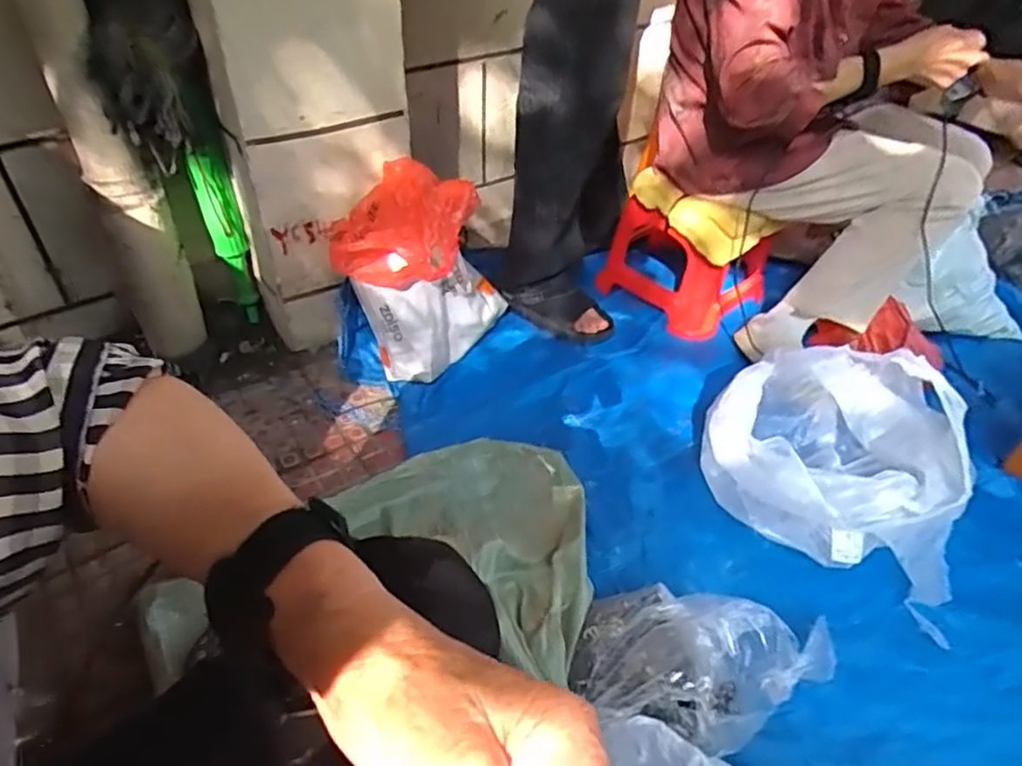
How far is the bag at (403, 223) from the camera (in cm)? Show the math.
Opposite edges: (420, 162), (372, 285)
True size ≈ 23.6 cm
Apparent size = √((420 - 372)² + (285 - 162)²) = 132 px
Focal length ≈ 650 px
Distance from the camera = focal length × true size / apparent size = 650 × 23.6 / 132 = 116.2 cm
